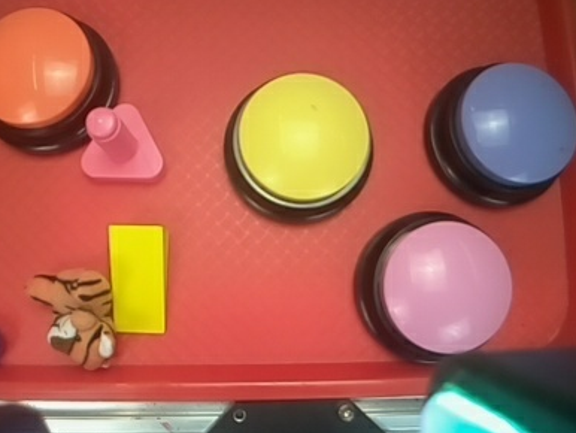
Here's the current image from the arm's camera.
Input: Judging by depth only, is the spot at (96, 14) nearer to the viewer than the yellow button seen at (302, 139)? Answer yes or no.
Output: no
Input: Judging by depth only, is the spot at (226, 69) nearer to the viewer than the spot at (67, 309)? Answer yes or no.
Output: no
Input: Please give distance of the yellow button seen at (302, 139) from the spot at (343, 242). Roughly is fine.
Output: 0.07m
